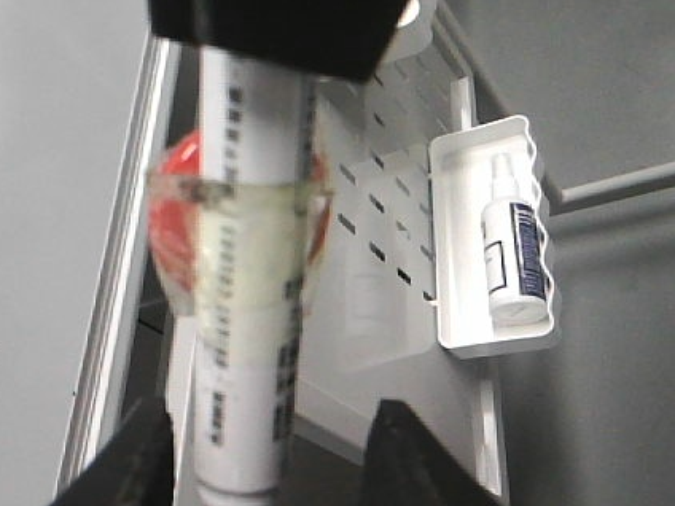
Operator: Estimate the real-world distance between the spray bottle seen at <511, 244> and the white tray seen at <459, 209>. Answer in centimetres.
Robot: 7.0 centimetres
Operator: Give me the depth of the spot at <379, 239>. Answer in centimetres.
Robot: 55.5 centimetres
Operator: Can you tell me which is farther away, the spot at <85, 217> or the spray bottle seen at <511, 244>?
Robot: the spray bottle seen at <511, 244>
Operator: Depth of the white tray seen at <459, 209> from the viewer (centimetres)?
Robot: 65.9 centimetres
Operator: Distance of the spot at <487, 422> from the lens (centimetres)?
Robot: 63.8 centimetres
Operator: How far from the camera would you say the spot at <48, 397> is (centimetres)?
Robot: 25.9 centimetres
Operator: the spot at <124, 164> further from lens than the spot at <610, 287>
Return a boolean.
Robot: false
